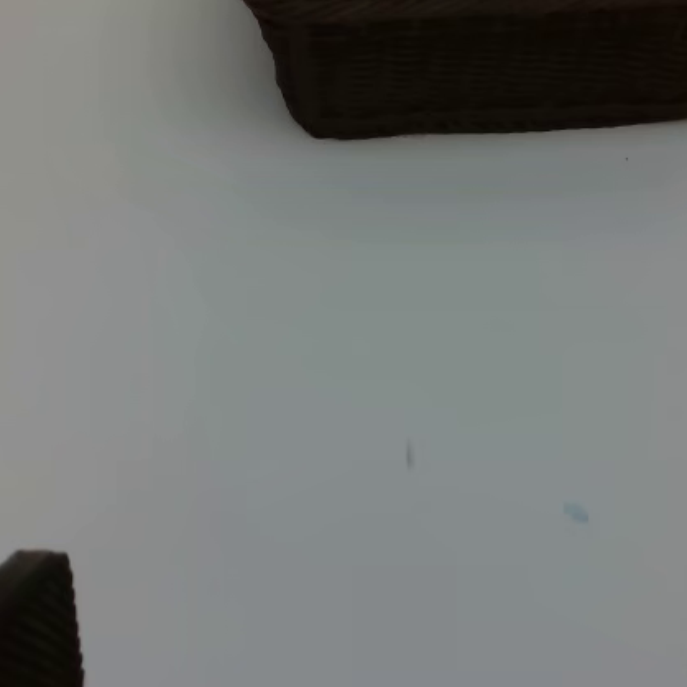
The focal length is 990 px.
(1) How far back from the lens is the dark basket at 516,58? (Unit: mm) Just the number.
Solution: 494
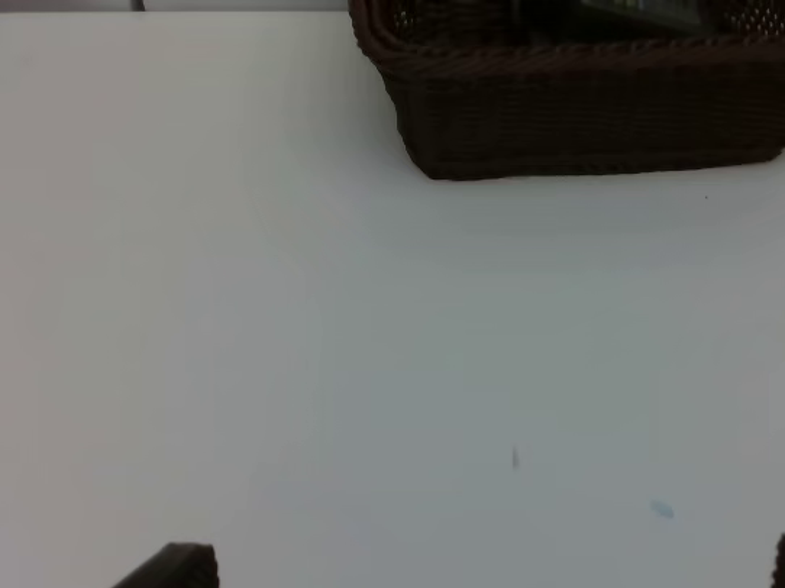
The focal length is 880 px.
(2) How far back from the lens is the dark basket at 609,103? (Unit: mm) Just the number.
Solution: 491
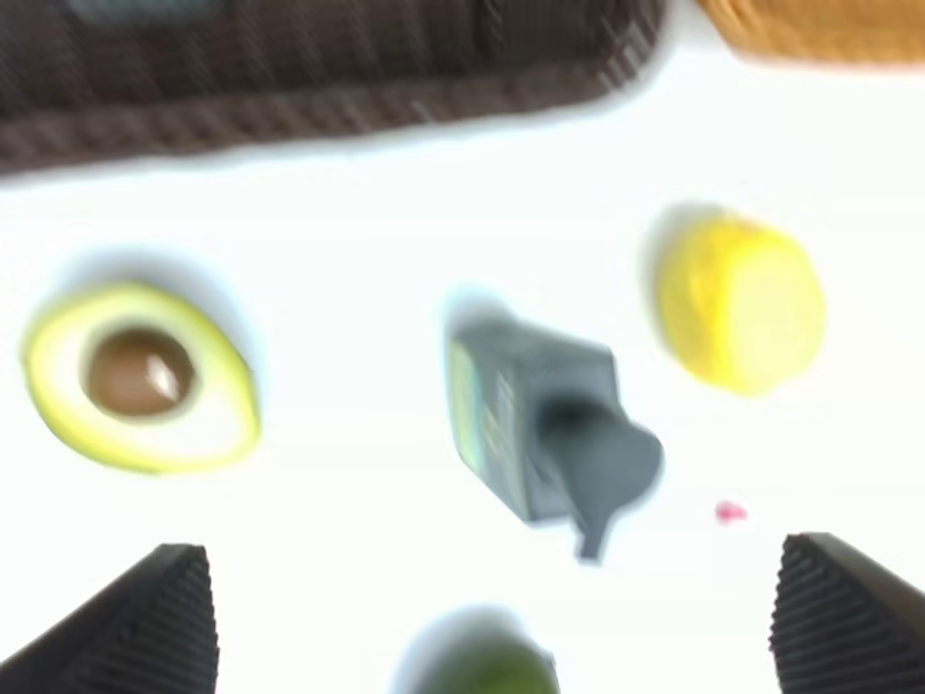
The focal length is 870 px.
(3) How far back from the lens is the avocado at 142,378? (Unit: mm) Just the number.
Solution: 302
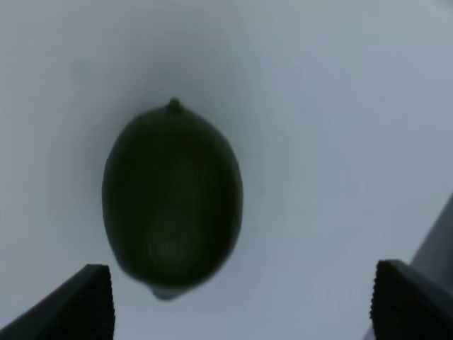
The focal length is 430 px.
(4) How far back from the lens is the green lime at 171,202? (Unit: mm) Just the number.
Solution: 154
